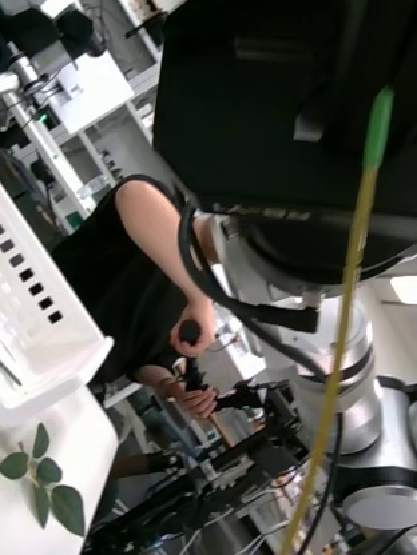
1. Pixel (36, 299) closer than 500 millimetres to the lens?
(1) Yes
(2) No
(2) No
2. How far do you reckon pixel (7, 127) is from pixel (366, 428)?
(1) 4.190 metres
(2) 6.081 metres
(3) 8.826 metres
(1) 4.190 metres
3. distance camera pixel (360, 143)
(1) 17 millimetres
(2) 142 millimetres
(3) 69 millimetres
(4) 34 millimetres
(2) 142 millimetres
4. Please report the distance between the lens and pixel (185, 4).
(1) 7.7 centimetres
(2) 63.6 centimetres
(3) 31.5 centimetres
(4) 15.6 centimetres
(4) 15.6 centimetres
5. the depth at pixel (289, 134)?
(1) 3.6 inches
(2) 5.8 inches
(2) 5.8 inches
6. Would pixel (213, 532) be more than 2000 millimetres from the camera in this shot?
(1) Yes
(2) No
(1) Yes
